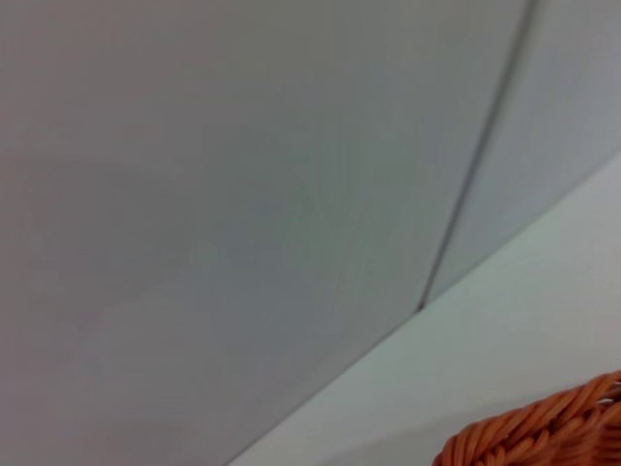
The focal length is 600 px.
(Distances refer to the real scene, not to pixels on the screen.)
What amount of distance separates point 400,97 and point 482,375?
0.196 meters

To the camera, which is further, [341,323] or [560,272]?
[560,272]

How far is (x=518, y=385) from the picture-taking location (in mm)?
329

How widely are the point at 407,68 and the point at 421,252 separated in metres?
0.129

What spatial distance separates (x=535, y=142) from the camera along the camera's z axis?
12.24 inches

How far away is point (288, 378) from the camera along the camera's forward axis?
0.951 feet

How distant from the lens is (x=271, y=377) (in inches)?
10.78

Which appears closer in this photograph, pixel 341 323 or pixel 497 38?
pixel 497 38

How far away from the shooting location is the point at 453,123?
230 millimetres

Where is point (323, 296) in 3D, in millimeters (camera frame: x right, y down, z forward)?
(5, 27, 252)

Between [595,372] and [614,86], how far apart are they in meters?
0.166

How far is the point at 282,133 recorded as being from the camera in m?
0.165

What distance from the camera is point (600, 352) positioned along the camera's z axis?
34.2cm

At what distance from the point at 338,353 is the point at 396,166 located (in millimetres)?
126

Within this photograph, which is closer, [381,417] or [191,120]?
[191,120]

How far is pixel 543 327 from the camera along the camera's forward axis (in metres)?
0.353

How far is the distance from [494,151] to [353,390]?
146 mm

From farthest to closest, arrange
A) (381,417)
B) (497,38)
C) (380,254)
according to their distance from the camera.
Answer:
1. (381,417)
2. (380,254)
3. (497,38)

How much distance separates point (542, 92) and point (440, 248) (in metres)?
0.089

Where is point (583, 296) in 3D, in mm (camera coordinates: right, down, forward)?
(166, 39, 370)

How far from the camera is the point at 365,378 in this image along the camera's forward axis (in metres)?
0.329

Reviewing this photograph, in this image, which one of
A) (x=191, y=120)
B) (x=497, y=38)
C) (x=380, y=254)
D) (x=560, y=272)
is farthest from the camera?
(x=560, y=272)

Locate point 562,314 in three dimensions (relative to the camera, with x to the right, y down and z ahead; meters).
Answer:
(0.150, 0.049, 0.360)
